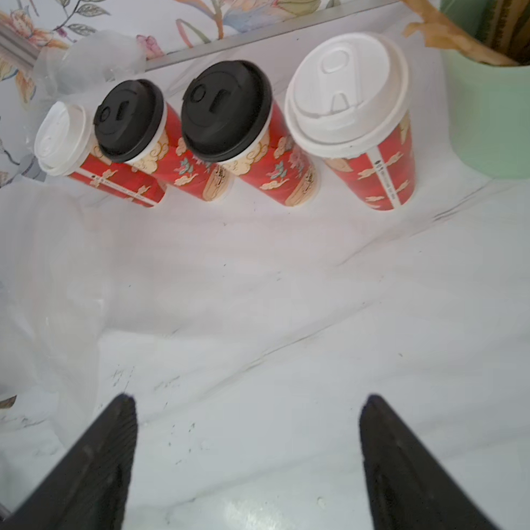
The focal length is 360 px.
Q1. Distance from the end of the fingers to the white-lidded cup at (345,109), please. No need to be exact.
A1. roughly 19 cm

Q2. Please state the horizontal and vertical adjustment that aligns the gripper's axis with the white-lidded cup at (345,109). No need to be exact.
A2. right: 6 cm; up: 4 cm

